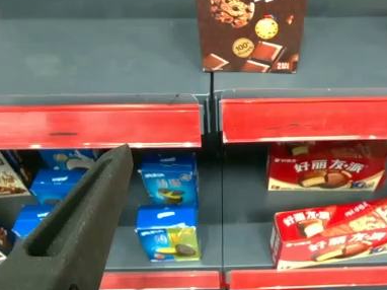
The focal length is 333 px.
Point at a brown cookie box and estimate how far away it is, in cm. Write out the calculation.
Pixel: (249, 26)
Opposite edges: (199, 28), (303, 28)
Apparent size = 303 - 199 = 104 px
Real size: about 9.1 cm
Depth = focal length * real size / apparent size = 333 * 9.1 / 104 = 29.1 cm
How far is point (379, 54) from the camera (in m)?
0.337
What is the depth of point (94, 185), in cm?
9.9
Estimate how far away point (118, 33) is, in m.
0.372
